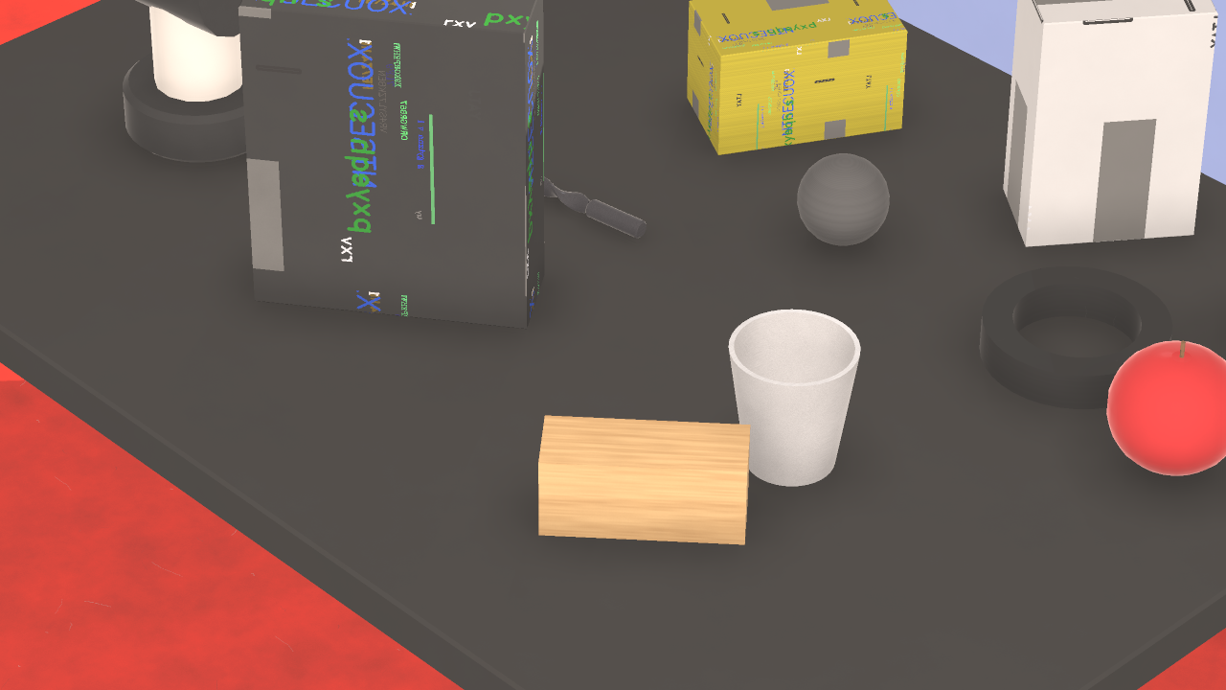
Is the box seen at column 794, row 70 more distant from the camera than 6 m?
no
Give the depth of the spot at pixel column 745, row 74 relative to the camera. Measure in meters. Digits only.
2.50
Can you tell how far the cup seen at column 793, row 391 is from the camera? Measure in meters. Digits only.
2.20
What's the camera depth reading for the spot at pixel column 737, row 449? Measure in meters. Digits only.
2.20
